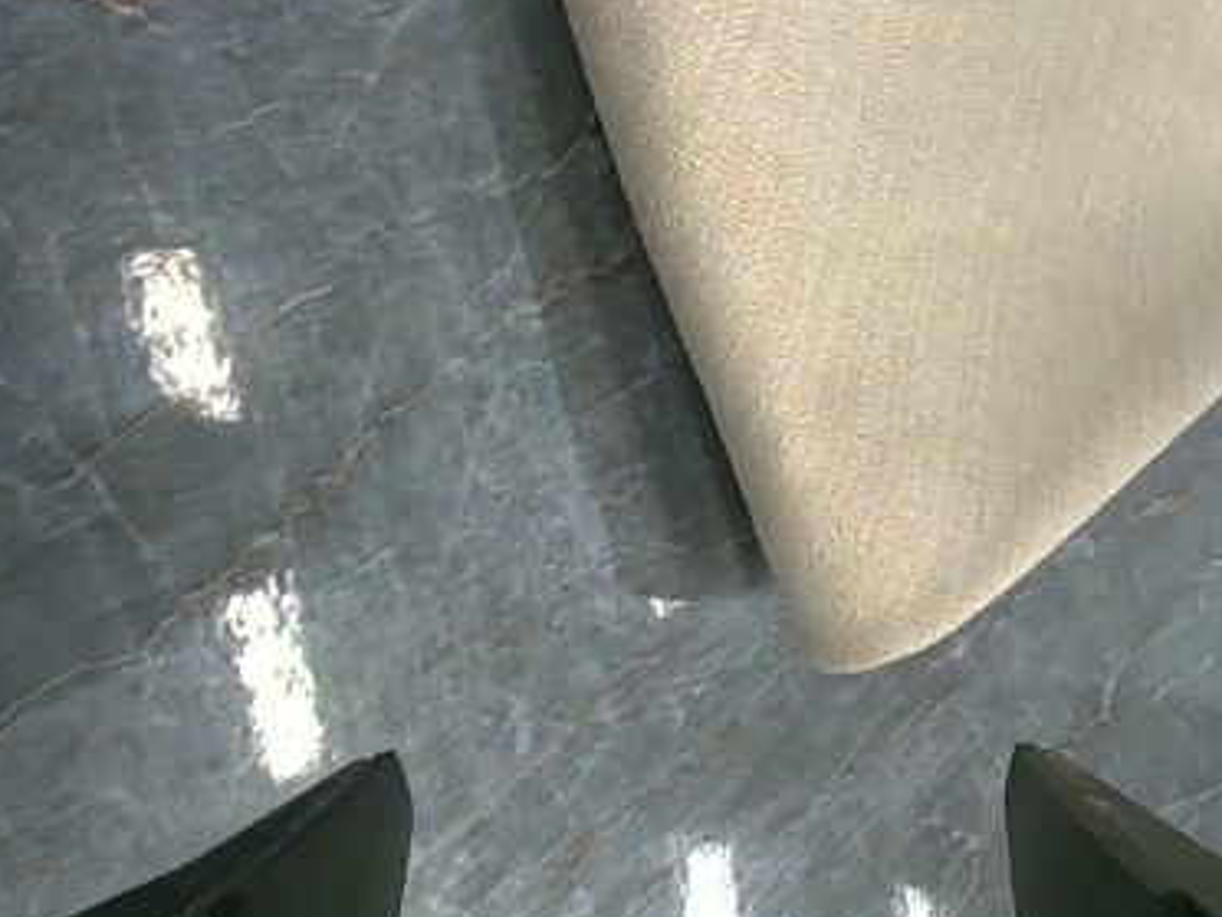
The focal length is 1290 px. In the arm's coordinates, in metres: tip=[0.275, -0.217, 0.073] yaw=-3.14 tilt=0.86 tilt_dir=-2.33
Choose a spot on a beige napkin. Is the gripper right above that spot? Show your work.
Beige napkin: pixel (1003, 129)
Going straight down, the gripper lands at: (440, 650)
Error right in the picture ≈ 0.104 m
Error up in the picture ≈ 0.079 m
Picture right, in the arm's axes = (cos(yaw), sin(yaw)) = (cos(-3.14), sin(-3.14)) = (-1.000, -0.002)
Picture up, in the arm's axes = (-sin(yaw), cos(yaw)) = (0.002, -1.000)
Move = error right × picture right + error up × picture up = 0.104 × (-1.000, -0.002) + 0.079 × (0.002, -1.000) = (-0.104, -0.079) m
Goal = tip + move = (0.275, -0.217) + (-0.104, -0.079) = (0.171, -0.296) m
Length of the move = √((-0.104)² + (-0.079)²) = 0.131 m
Lined up (within 0.02 m)? 0.131 ≥ 0.02, so no
